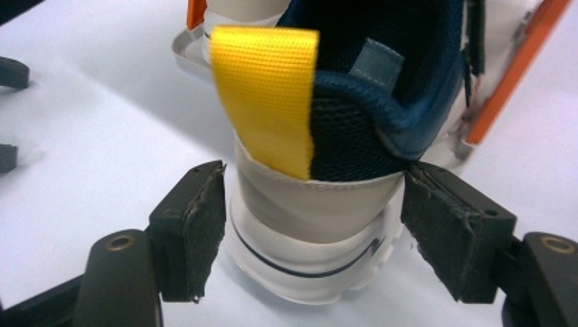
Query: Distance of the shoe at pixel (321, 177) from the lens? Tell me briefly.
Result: 7.7 centimeters, roughly.
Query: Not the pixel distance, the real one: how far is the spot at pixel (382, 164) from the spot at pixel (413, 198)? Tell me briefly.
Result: About 2.0 centimeters, straight-line.
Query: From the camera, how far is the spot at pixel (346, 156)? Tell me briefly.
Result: Around 7.2 centimeters.
